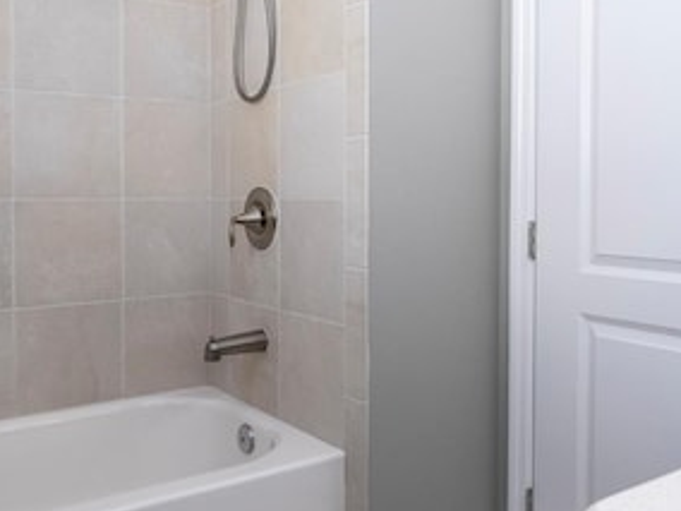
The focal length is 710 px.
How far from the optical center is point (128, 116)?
6.55 feet

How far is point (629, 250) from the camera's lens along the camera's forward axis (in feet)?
5.14

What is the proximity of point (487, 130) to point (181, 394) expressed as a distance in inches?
46.0

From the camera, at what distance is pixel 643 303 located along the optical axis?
155 centimetres

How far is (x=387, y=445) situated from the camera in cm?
169

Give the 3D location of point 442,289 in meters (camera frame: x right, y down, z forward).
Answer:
(0.25, 0.08, 1.76)

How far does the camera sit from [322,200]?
1.74 m

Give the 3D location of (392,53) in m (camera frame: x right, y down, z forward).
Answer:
(0.12, -0.47, 1.63)

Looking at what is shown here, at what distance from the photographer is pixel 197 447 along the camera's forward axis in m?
2.07

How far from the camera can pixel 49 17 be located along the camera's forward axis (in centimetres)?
184

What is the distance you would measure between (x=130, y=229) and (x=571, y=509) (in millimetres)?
1374

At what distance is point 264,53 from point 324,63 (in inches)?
11.2

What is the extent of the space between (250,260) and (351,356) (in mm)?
491

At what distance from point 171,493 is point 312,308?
1.85ft

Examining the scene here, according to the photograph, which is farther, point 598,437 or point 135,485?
point 135,485

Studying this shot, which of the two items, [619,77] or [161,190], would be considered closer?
[619,77]

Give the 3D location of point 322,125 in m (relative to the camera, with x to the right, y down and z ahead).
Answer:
(-0.05, -0.32, 1.73)

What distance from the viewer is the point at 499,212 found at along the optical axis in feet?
6.03

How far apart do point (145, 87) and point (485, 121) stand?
97cm

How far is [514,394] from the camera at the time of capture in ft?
6.01
